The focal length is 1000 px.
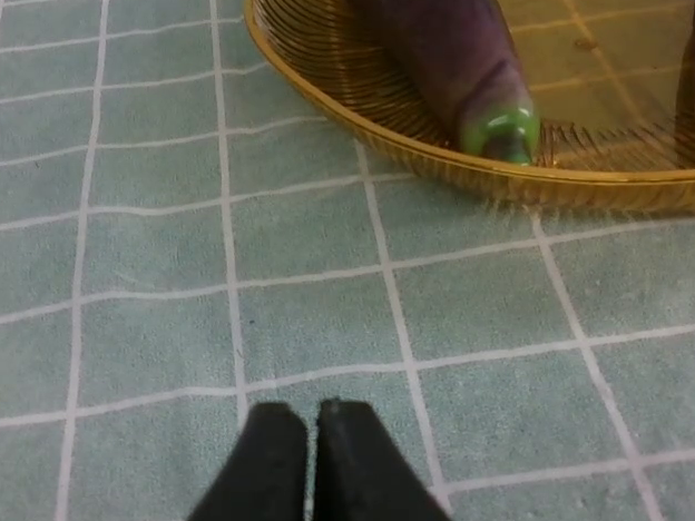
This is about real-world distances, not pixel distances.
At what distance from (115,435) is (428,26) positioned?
0.172m

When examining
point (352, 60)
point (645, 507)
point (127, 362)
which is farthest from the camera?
point (352, 60)

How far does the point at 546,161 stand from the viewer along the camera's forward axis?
1.105 feet

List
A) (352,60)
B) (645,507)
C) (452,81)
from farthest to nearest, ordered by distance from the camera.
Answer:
(352,60)
(452,81)
(645,507)

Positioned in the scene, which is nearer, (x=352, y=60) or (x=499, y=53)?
(x=499, y=53)

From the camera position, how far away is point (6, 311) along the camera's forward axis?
11.93 inches

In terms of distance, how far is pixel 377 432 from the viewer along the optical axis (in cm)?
10.4

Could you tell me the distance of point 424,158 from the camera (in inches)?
11.53

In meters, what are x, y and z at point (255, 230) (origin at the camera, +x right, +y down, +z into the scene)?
(-0.030, -0.010, 0.322)

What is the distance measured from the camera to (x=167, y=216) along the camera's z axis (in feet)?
1.083

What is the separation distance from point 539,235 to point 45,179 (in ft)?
0.558

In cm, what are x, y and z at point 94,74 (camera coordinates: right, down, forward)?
(-10.1, -7.5, 39.5)

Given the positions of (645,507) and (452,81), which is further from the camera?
(452,81)

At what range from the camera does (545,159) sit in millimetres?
338

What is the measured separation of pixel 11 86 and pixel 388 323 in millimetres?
198

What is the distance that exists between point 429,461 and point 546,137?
0.449 feet

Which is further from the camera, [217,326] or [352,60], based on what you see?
[352,60]

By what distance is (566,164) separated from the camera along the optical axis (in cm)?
33.5

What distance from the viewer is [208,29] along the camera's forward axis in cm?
41.3

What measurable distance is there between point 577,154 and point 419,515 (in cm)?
26.5

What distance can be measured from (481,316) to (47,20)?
0.249m

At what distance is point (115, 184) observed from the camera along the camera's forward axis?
1.129 feet

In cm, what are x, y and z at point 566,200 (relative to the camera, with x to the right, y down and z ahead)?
(6.3, -1.7, 29.6)
